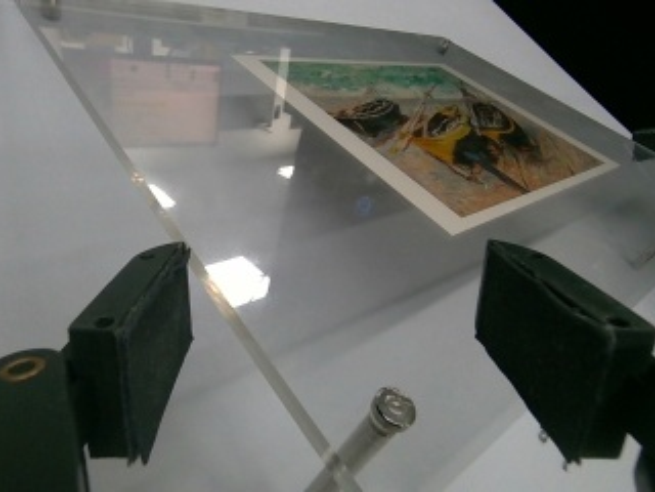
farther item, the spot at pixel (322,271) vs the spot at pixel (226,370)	spot at pixel (322,271)
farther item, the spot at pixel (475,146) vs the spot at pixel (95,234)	spot at pixel (475,146)
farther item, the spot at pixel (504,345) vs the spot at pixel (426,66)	spot at pixel (426,66)
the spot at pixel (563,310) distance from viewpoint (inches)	3
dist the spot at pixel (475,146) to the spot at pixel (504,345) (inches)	6
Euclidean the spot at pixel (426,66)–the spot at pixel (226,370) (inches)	10
